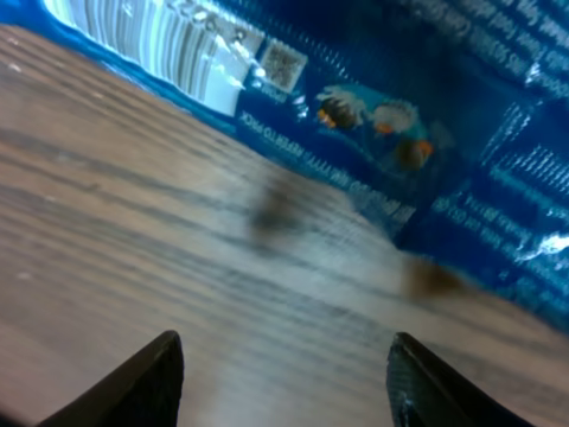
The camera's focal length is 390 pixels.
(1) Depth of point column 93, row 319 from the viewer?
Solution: About 0.151m
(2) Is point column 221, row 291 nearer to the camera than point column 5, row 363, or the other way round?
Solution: Point column 221, row 291
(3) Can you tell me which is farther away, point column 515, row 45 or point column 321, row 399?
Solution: Point column 321, row 399
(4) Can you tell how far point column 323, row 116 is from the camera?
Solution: About 0.090m
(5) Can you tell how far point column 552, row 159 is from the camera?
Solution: About 0.081m
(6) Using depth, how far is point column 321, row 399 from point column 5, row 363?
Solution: About 0.158m
